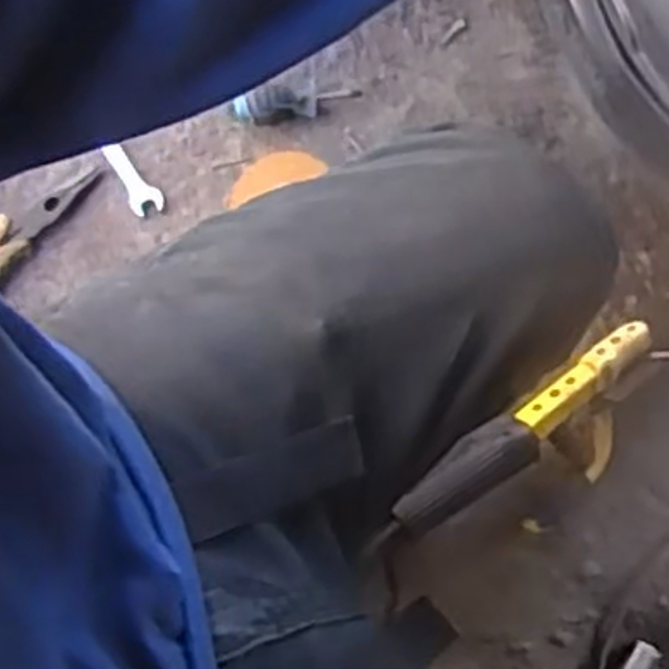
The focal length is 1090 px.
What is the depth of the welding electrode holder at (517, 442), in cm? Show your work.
Endpoints: (384, 531), (651, 339)
Physical span ≈ 25.0 cm
Span in pixels = √((651 − 384)² + (531 − 339)²) = 329 px
Depth = focal length × physical span / span in pixels = 1090 × 25.0 / 329 = 82.8 cm
